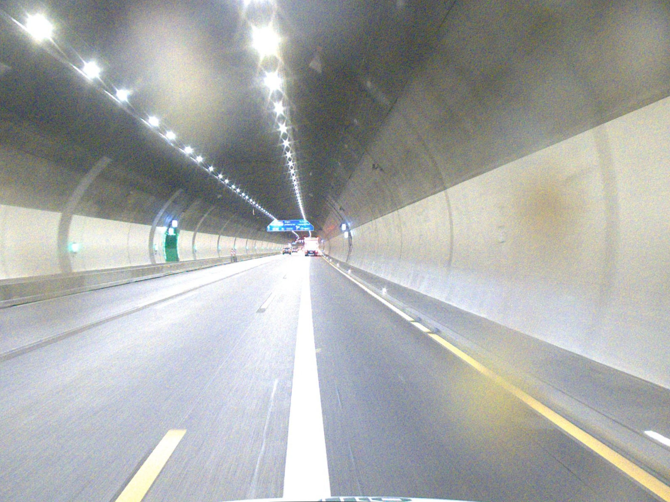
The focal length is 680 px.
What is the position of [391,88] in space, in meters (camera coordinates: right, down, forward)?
(1.48, -4.08, 17.85)

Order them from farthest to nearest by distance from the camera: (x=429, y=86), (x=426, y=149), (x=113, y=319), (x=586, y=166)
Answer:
1. (x=426, y=149)
2. (x=429, y=86)
3. (x=113, y=319)
4. (x=586, y=166)

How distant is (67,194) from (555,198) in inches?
1121

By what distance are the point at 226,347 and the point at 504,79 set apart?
20.6 ft

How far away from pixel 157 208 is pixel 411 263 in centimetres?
3177

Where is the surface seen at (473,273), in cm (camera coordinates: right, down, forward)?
(333, 51, 1630)

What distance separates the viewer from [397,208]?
2915cm

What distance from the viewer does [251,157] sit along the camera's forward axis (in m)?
52.2

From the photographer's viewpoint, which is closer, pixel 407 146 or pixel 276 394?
pixel 276 394

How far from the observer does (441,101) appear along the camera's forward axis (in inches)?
594

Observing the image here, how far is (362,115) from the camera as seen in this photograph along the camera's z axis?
23.3 m

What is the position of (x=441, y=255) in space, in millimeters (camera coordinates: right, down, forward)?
(3217, 124, 20519)

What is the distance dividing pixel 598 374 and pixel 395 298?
1210 cm

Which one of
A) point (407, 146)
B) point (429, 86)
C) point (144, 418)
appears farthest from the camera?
point (407, 146)

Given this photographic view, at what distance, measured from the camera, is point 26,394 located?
6.77 m

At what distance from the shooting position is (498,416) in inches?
247

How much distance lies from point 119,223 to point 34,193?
14.7 meters

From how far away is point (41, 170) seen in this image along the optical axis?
1157 inches

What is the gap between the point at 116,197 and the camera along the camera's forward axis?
136ft

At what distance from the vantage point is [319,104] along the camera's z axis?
26.7m

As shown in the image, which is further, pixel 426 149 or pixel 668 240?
pixel 426 149

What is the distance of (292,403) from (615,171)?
530cm

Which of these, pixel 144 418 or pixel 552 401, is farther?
pixel 552 401
